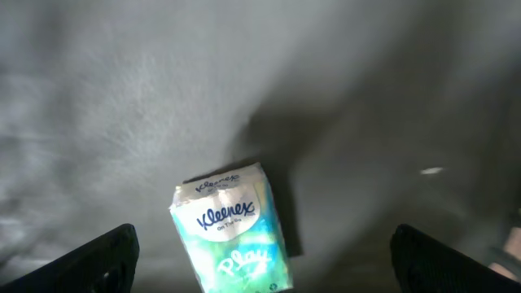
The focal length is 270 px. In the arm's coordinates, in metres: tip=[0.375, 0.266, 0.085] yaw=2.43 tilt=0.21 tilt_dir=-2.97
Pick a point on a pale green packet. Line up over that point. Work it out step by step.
Pale green packet: at (223, 212)
Going straight down, the gripper lands at: (250, 191)
Error right in the image ~ -0.014 m
Error up in the image ~ -0.010 m
Image right, in the arm's axes = (cos(yaw), sin(yaw)) = (cos(2.43), sin(2.43)) = (-0.757, 0.653)
Image up, in the arm's axes = (-sin(yaw), cos(yaw)) = (-0.653, -0.757)
Move = error right * image right + error up * image up = -0.014 * (-0.757, 0.653) + (-0.010) * (-0.653, -0.757) = (0.017, -0.002) m
Goal = tip + move = (0.375, 0.266) + (0.017, -0.002) = (0.392, 0.264) m
Distance to move = sqrt(0.017**2 + (-0.002)**2) = 0.017 m
Lined up to begin with (within 0.02 m)? 0.017 < 0.02, so yes
